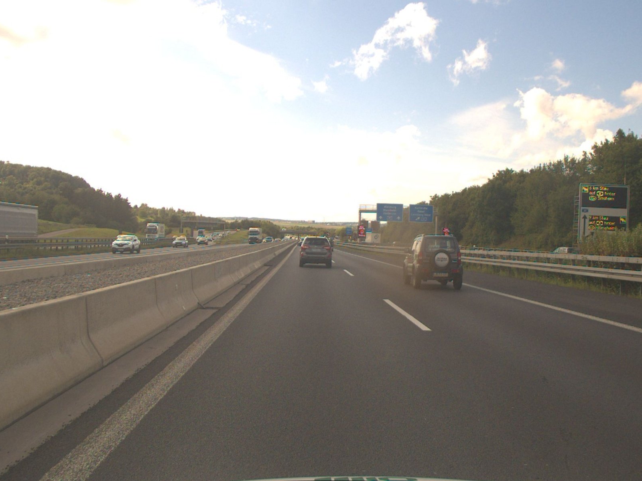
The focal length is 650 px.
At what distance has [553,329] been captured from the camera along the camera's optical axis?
38.0ft

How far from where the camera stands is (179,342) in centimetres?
997

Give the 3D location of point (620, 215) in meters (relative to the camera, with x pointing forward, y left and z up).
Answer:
(63.36, -29.52, 2.32)

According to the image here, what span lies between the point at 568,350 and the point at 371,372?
3371 millimetres

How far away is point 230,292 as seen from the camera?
19.4 metres

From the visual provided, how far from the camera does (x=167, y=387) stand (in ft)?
22.5

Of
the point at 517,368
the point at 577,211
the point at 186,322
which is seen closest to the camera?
the point at 517,368

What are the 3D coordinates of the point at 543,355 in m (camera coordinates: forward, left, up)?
(8.81, -3.05, -1.50)

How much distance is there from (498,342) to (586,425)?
14.9ft

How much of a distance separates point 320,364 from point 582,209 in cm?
6114

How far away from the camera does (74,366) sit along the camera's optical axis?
273 inches

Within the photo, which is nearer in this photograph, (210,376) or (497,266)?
(210,376)

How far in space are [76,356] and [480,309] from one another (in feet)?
33.2

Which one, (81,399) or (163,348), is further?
(163,348)

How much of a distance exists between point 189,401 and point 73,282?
719cm

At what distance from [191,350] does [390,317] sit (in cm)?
522

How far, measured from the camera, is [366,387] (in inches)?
270

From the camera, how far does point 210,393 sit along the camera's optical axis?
21.6 feet

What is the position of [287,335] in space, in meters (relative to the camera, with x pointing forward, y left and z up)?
(10.52, 0.55, -1.47)

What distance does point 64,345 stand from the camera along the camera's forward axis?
6990 mm

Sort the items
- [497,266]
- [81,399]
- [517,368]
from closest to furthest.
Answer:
[81,399], [517,368], [497,266]

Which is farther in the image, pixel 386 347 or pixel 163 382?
pixel 386 347

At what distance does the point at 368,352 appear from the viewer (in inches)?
355
